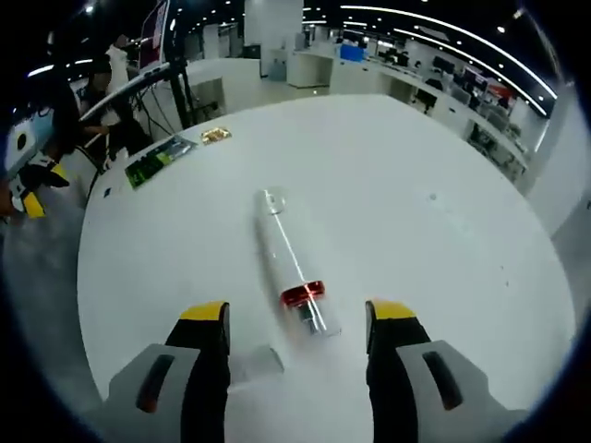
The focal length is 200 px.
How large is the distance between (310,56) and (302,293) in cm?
376.4

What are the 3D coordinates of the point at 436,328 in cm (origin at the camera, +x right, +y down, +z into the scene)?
(16.4, 13.0, 15.9)

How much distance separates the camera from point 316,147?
0.357m

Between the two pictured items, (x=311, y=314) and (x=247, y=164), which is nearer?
(x=311, y=314)

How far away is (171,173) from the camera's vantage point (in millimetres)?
297

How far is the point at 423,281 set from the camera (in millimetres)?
198

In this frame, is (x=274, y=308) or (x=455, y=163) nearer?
(x=274, y=308)

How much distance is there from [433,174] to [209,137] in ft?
1.624

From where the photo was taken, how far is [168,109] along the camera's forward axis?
1149 mm

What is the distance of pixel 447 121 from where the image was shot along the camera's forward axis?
1.360m

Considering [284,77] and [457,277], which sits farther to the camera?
[284,77]

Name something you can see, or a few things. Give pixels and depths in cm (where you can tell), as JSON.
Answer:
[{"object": "green packet", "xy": [158, 158], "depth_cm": 32.1}, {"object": "tube", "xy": [277, 235]}]

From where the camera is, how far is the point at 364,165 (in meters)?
0.331

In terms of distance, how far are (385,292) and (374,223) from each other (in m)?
0.095

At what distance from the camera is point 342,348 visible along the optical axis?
6.08 inches

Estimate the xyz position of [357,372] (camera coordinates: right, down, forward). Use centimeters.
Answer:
(5.8, 14.8, 13.8)

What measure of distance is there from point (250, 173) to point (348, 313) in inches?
9.52

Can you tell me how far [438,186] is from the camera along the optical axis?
316mm
